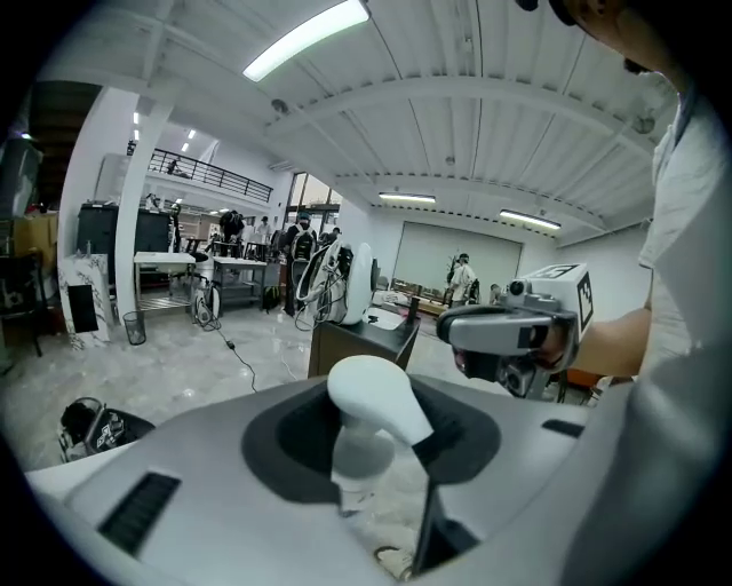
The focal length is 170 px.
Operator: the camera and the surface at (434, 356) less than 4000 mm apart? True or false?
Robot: True
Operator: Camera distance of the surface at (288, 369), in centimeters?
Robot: Roughly 147.3 cm from the viewpoint.
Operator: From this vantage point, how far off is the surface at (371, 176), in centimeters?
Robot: That's 329.3 cm.
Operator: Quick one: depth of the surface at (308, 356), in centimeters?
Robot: It's 174.9 cm away.
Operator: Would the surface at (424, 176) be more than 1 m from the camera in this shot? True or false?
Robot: True
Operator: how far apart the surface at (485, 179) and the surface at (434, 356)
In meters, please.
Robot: Around 2.998 m.
